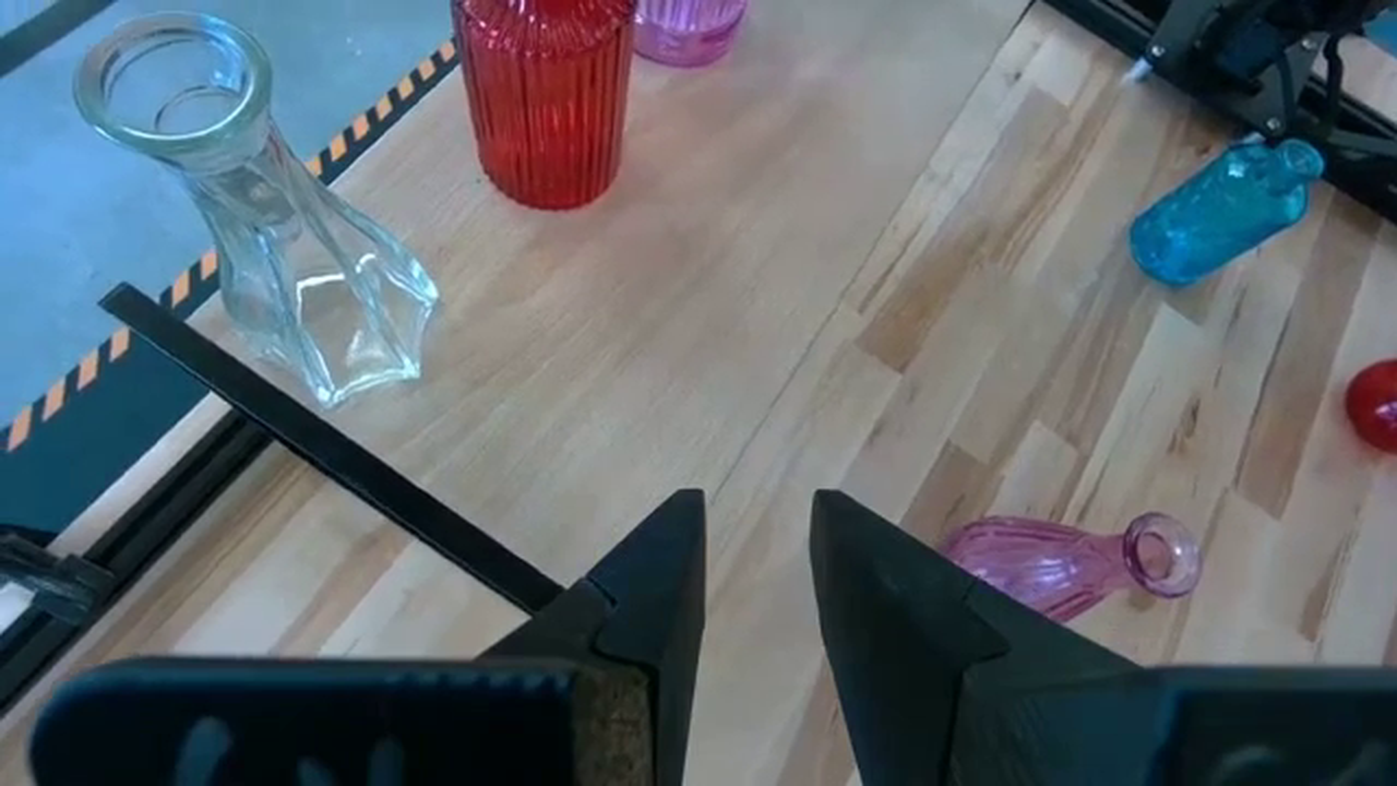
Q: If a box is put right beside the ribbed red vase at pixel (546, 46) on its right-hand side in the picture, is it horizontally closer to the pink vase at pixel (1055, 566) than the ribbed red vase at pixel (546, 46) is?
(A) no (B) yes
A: B
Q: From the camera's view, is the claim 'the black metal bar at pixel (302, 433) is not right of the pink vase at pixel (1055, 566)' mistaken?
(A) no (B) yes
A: A
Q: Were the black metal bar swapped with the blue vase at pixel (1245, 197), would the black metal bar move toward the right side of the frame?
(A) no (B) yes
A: B
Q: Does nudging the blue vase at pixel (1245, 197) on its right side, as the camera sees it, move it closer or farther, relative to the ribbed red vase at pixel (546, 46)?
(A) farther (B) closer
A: B
